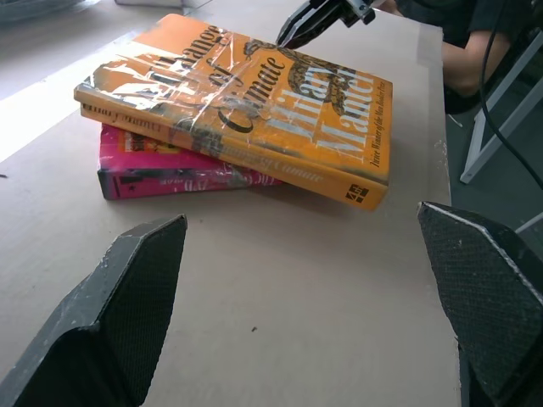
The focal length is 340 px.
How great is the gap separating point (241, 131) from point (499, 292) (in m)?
0.165

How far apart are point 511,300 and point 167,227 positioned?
0.253 ft

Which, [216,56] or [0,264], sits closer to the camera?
[0,264]

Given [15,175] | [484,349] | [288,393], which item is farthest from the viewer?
[15,175]

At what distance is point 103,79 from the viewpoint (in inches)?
8.49

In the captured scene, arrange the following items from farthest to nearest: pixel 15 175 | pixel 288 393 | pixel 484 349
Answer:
1. pixel 15 175
2. pixel 288 393
3. pixel 484 349

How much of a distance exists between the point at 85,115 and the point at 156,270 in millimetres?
180

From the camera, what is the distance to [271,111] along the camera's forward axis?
0.730 feet

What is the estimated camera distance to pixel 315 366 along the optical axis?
0.163 m

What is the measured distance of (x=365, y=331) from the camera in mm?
179

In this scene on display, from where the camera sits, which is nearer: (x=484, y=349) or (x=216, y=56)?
(x=484, y=349)

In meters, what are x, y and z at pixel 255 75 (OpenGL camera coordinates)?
(-0.012, 0.097, -0.250)

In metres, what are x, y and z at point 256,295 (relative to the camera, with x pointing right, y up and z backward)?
(-0.008, -0.050, -0.184)

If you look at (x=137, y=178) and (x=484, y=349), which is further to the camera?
(x=137, y=178)

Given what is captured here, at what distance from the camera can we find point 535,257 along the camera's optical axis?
0.211 ft

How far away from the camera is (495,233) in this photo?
71 mm

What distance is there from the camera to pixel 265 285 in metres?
0.189

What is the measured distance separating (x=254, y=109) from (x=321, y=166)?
0.200 feet

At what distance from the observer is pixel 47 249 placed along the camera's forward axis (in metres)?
0.181

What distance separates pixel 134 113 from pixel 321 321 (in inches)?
6.46

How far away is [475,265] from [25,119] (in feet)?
0.991

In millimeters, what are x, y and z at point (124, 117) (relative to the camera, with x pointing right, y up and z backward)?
(-92, 55, -208)

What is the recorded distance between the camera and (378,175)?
201 mm
